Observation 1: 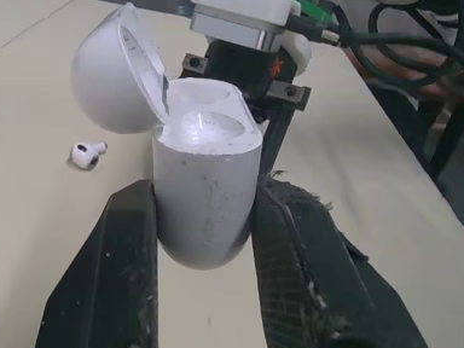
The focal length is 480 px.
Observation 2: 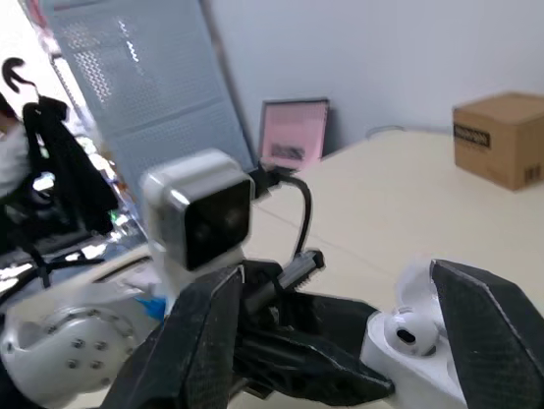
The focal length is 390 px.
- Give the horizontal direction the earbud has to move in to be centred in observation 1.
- Right
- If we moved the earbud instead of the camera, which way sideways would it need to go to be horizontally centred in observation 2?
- Left
